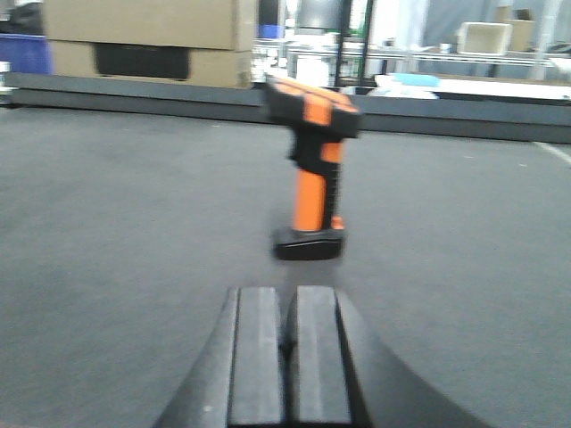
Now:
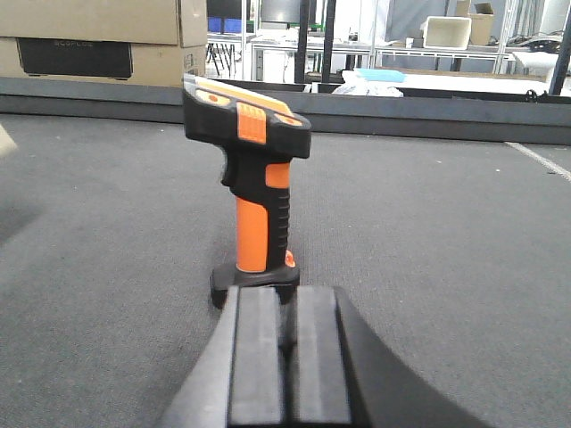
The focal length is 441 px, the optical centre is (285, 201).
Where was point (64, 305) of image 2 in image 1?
[160, 251]
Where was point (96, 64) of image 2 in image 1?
[159, 67]
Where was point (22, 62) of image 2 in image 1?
[94, 64]
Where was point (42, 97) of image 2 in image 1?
[110, 95]
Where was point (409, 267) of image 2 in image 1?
[436, 237]
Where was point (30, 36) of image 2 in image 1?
[102, 41]
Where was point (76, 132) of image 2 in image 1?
[141, 126]
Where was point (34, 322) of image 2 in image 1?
[140, 261]
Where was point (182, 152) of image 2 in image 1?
[236, 144]
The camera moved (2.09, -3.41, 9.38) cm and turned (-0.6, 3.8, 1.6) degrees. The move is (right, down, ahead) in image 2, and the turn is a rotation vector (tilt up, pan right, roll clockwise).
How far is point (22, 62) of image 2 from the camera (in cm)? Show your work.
Same point in image 1: (94, 64)
Lens distortion: small
With the camera's turn undone = (94, 64) rotated by (0.6, -3.8, -1.6) degrees = (53, 60)
Shift in x = 53 - 22 = 31 px
Pixels from centre = 53 - 285 = -232 px
Depth = (focal length * move right - pixels from centre * move ahead) / shift = (441 * 2.09 - (-232) * 9.38) / 31 = (921.69 - (-2176.16)) / 31 = 3097.85 / 31 = 99.9 cm
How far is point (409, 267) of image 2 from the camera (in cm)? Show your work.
Same point in image 1: (436, 237)
Lens distortion: small
With the camera's turn undone = (436, 237) rotated by (0.6, -3.8, -1.6) degrees = (405, 228)
Shift in y = 228 - 267 = -39 px
Pixels from centre = 228 - 201 = 27 px
Depth = (focal length * move down - pixels from centre * move ahead) / shift = (441 * (-3.41) - 27 * 9.38) / (-39) = (-1503.81 - 253.26) / (-39) = -1757.07 / (-39) = 45.1 cm
